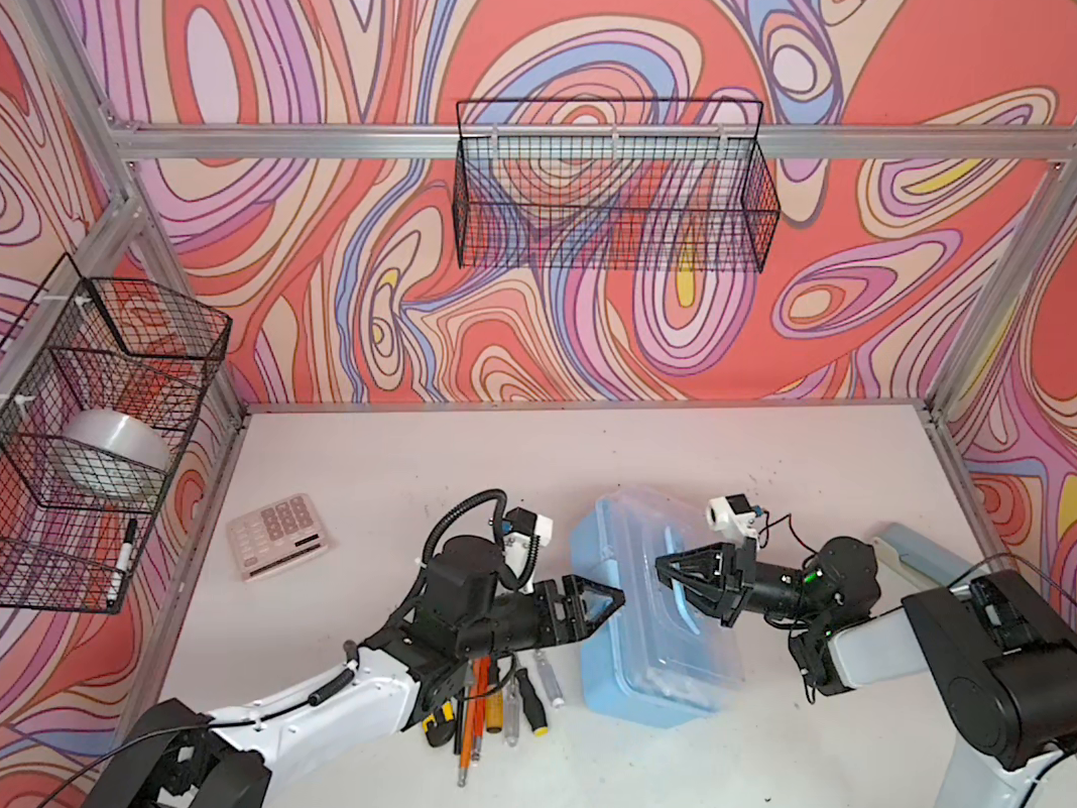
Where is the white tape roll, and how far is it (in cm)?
(120, 460), 71.3 cm
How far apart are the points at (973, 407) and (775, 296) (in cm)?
38.0
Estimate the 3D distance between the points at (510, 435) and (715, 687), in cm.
59.9
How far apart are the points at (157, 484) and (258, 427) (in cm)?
52.3
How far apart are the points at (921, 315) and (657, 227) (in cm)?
45.1
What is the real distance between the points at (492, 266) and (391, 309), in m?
0.173
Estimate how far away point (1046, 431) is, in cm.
101.5
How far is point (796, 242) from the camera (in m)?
1.056
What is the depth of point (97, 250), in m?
0.878
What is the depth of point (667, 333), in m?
1.185
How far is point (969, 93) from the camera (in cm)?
90.8
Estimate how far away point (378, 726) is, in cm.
59.7
